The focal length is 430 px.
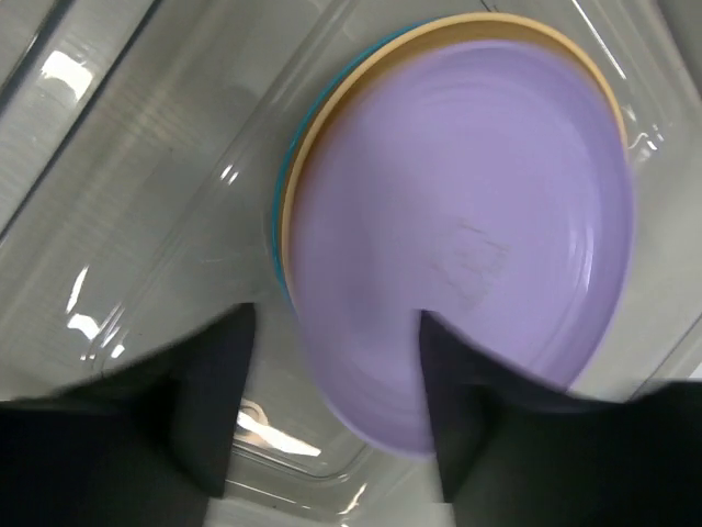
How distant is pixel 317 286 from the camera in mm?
204

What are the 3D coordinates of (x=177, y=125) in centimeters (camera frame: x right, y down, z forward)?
(-8.1, -6.6, 20.0)

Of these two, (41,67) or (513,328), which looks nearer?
(41,67)

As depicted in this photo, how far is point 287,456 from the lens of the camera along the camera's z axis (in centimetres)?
27.9

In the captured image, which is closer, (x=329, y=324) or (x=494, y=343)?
(x=329, y=324)

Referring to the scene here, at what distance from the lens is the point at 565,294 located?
0.255 meters

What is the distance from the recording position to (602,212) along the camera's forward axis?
9.59 inches

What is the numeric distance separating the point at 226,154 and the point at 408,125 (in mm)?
89

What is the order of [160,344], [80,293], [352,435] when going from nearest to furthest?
[80,293] → [160,344] → [352,435]

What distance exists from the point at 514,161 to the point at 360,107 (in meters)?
0.088

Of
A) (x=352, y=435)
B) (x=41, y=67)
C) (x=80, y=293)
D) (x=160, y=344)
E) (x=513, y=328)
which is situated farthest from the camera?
(x=352, y=435)

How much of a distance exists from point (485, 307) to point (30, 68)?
243 millimetres

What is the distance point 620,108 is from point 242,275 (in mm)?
254

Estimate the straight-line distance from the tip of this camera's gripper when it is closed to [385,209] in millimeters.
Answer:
77

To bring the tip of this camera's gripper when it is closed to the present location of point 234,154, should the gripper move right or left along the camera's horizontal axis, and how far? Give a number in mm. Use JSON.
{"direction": "left", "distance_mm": 51}

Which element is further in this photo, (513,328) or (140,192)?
(513,328)

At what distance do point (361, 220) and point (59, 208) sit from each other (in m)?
0.139

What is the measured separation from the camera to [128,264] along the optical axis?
0.213 metres

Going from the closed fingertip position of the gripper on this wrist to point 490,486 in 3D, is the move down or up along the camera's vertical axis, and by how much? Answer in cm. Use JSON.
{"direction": "down", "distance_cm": 1.8}

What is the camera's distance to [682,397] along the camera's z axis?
0.111 feet

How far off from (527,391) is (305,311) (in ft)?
0.456

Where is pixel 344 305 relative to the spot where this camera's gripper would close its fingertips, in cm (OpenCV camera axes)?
(0.3, 0.2, 6.4)

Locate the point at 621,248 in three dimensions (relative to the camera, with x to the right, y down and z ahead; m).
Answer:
(0.159, -0.011, 0.251)

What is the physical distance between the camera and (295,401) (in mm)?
268

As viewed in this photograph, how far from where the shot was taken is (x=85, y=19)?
0.579 ft

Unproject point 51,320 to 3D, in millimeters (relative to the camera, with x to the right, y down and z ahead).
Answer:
(-148, 26, 210)

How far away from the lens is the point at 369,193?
0.203m
